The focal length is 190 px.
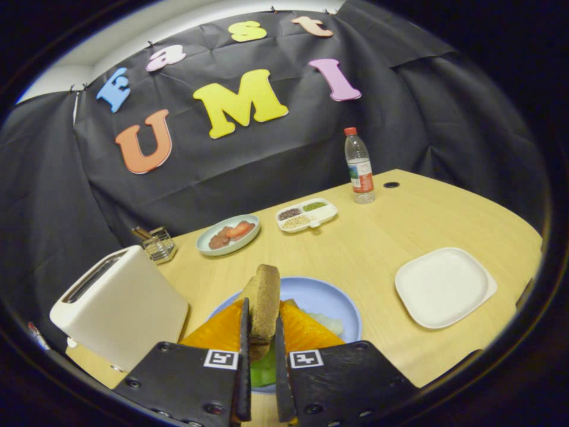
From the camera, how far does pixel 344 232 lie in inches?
16.47

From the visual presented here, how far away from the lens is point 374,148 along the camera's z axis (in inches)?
31.14

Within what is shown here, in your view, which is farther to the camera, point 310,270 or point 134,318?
point 310,270

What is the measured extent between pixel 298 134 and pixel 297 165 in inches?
6.23

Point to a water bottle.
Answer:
[359, 166]

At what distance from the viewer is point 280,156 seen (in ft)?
2.579

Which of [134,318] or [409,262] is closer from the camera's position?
[134,318]

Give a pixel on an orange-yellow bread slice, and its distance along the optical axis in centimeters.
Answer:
(303,332), 8.8 centimeters

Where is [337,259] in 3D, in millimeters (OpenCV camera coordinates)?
(101, 98, 340)

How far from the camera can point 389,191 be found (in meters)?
0.529

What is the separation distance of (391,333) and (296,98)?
92.1 cm

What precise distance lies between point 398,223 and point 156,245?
2.242ft

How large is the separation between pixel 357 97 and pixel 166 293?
3.398 feet

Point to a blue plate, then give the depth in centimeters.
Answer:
[323,296], 23.9 centimeters

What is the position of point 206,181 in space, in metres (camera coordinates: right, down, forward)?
(-0.341, -0.166, 0.782)

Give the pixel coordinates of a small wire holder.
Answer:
(158, 244)

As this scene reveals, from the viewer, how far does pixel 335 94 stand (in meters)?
0.676

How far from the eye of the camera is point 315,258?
0.365 meters

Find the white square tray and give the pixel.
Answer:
[444, 286]

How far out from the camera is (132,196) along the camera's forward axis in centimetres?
73.0

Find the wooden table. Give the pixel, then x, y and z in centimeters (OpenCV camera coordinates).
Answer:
(374, 249), at (17.2, 7.6, 32.9)

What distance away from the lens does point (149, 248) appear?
19.82 inches

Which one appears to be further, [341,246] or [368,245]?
[341,246]
